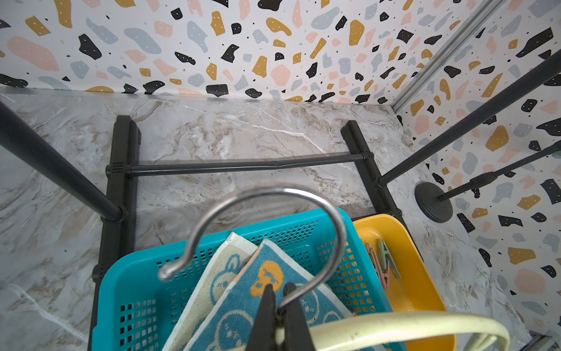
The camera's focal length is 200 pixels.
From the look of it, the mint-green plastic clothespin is 43.6 centimeters from the camera.
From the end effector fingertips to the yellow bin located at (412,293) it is 44.7 centimeters.
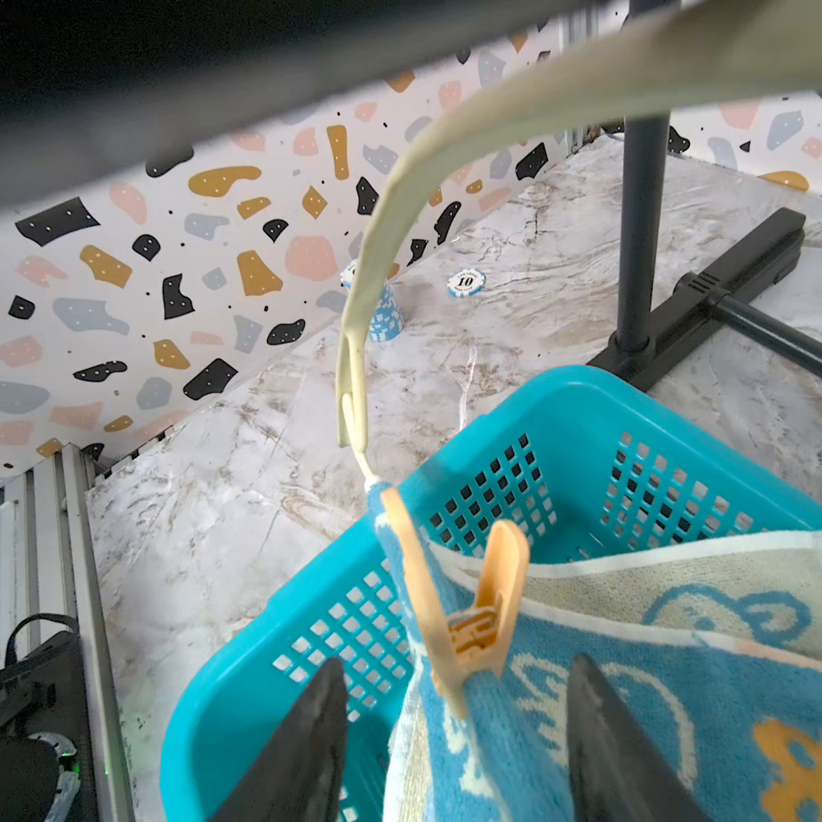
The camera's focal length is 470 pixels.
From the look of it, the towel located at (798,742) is 15.6 centimeters from the camera.
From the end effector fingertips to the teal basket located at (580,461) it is 19.7 centimeters.
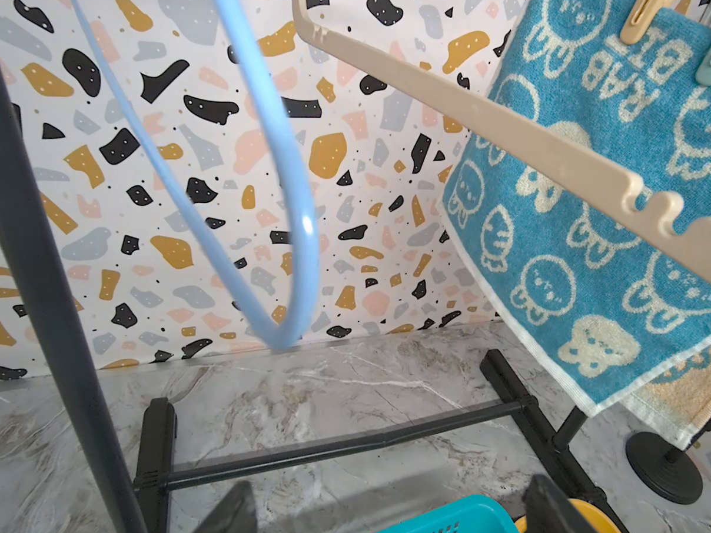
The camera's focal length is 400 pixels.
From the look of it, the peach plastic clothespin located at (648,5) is 27.3 centimeters from the camera.
